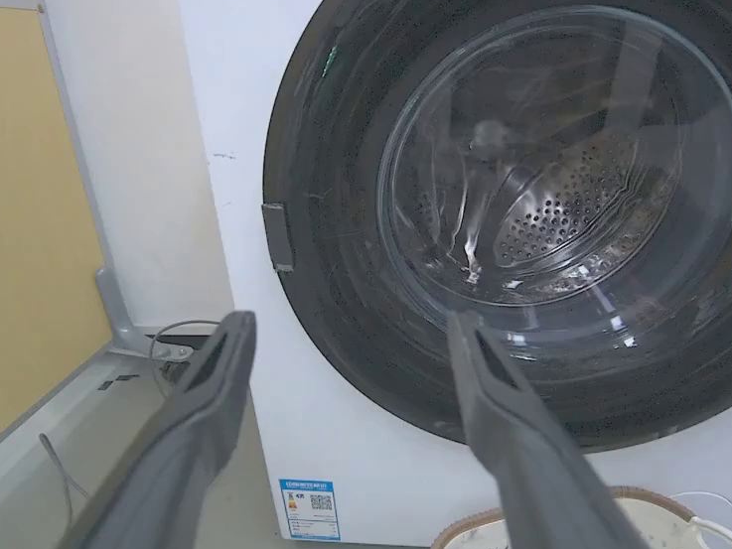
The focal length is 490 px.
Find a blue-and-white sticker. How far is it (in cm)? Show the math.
Location: (306, 493)
Opposite edges: (286, 512), (336, 507)
Size in the image = √((336 − 286)² + (512 − 507)²) = 50 px
Actual size ≈ 6.7 cm
Distance = focal length × actual size ÷ size in the image = 490 × 6.7 ÷ 50 = 65.7 cm
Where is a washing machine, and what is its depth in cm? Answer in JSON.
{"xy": [584, 143], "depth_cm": 43.3}
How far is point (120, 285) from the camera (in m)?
1.160
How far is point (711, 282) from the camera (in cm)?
42.2
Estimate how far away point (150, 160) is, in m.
1.036
